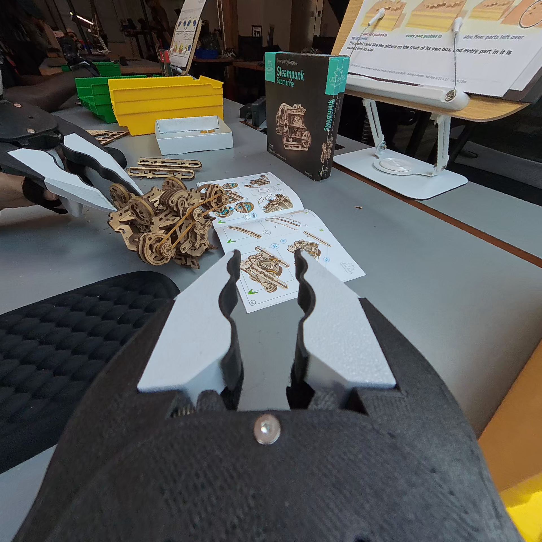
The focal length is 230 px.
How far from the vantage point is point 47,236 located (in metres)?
0.301

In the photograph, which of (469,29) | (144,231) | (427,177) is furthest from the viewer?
(427,177)

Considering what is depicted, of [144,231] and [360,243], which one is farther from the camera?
[360,243]

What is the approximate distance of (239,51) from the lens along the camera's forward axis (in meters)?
3.836

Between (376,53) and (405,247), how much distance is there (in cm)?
31.6

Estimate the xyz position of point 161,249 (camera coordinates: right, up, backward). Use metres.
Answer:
(-0.097, 0.019, -0.202)

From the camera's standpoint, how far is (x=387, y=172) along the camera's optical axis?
44.2cm

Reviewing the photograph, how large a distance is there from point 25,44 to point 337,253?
155.18 inches

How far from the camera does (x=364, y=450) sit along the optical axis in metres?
0.047

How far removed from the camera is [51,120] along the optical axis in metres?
0.251

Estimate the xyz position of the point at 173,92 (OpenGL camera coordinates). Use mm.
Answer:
(-254, 464, -591)

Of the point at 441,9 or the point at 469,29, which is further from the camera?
the point at 441,9

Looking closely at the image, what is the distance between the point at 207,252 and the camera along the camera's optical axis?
281 millimetres

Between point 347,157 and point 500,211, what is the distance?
0.947 feet

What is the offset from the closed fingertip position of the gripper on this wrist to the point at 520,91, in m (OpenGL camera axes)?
(0.266, 0.176, -0.087)

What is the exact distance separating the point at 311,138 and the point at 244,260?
0.270 meters

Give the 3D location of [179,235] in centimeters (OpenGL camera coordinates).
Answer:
(-8.9, 3.5, -22.3)

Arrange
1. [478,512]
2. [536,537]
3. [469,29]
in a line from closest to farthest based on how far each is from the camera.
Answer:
[478,512], [536,537], [469,29]

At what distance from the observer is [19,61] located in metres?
2.002

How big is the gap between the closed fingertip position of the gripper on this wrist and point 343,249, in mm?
160

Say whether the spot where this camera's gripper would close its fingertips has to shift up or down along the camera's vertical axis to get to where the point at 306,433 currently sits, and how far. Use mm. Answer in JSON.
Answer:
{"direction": "down", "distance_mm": 49}

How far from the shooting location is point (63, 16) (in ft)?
12.567

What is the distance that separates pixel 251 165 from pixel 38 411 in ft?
1.533

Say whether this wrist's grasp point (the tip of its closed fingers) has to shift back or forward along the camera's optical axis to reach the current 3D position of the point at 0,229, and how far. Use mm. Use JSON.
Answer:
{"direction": "forward", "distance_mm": 159}

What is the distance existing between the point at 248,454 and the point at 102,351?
180 millimetres

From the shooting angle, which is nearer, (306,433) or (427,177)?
(306,433)

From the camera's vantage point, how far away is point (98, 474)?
0.044 meters
